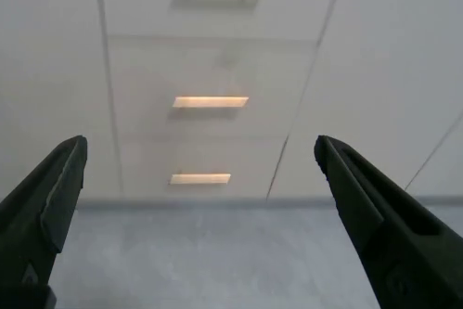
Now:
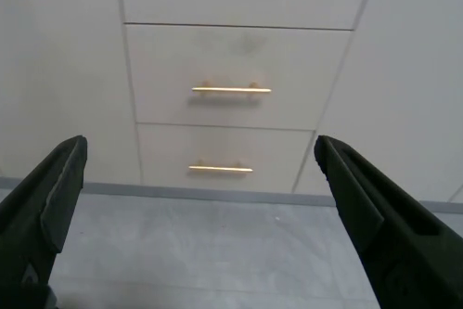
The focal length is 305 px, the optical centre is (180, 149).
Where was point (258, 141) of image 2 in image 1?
[235, 149]
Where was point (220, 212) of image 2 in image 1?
[200, 220]
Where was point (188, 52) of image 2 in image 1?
[169, 65]
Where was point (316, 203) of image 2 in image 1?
[291, 207]
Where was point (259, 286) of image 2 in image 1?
[244, 290]
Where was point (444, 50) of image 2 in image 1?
[395, 62]
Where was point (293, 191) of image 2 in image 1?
[268, 196]
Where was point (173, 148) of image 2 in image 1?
[152, 160]
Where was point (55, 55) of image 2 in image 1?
[32, 68]
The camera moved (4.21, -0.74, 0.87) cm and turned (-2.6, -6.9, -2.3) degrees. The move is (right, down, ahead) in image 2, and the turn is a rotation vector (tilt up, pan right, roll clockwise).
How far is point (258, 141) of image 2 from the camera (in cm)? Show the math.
Same point in image 1: (235, 149)
Lens distortion: small
With the camera's turn undone = (235, 149) rotated by (2.6, 6.9, 2.3) degrees = (274, 138)
Disparity in x = 274 - 258 = 16 px
Pixels from centre = 274 - 180 = 94 px
Depth = (focal length * move right - pixels from centre * move ahead) / disparity = (305 * 4.21 - 94 * 0.87) / 16 = (1284.05 - 81.78) / 16 = 1202.27 / 16 = 75.1 cm
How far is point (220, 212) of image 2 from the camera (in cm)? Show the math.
Same point in image 1: (200, 220)
Lens distortion: small
With the camera's turn undone = (200, 220) rotated by (2.6, 6.9, 2.3) degrees = (234, 208)
Disparity in x = 234 - 220 = 14 px
Pixels from centre = 234 - 180 = 54 px
Depth = (focal length * move right - pixels from centre * move ahead) / disparity = (305 * 4.21 - 54 * 0.87) / 14 = (1284.05 - 46.98) / 14 = 1237.07 / 14 = 88.4 cm
